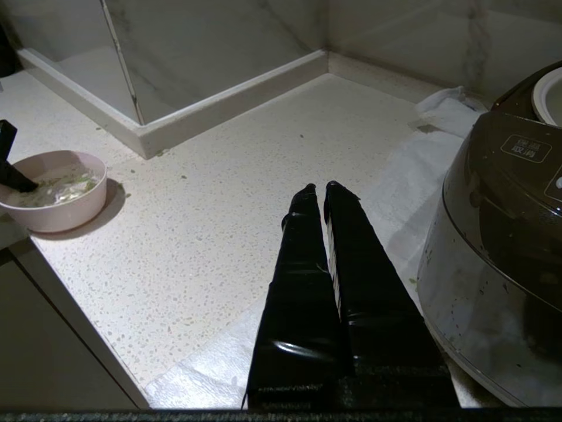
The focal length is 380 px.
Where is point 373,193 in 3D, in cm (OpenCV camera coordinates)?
(12.0, -2.2, 48.4)

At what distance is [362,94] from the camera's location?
686 mm

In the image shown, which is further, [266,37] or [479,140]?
[266,37]

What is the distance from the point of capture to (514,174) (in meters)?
0.190

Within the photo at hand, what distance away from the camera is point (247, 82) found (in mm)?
649

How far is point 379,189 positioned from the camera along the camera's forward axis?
1.602ft

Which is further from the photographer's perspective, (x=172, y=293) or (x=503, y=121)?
(x=172, y=293)

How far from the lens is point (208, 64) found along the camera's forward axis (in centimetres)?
58.1

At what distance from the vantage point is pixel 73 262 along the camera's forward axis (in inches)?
16.80

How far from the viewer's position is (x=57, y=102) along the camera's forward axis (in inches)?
27.69

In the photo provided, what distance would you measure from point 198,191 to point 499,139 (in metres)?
0.378

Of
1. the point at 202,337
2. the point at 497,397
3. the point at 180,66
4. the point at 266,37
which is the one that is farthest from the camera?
the point at 266,37

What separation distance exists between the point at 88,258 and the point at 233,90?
350 millimetres

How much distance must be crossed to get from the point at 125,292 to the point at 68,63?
1.468 ft

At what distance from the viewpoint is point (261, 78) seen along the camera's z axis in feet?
2.177

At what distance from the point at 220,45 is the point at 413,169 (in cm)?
34.3

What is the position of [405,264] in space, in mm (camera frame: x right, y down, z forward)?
(133, 57, 396)

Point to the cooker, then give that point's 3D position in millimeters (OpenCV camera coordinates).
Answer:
(535, 247), at (123, 17, 175)
